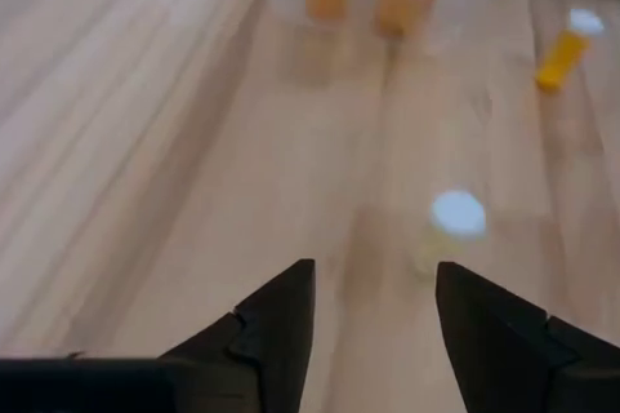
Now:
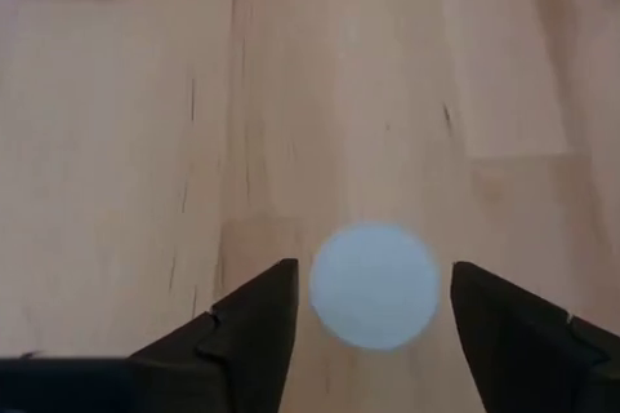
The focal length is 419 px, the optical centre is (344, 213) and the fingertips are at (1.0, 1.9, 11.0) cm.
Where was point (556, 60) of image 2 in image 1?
[549, 170]
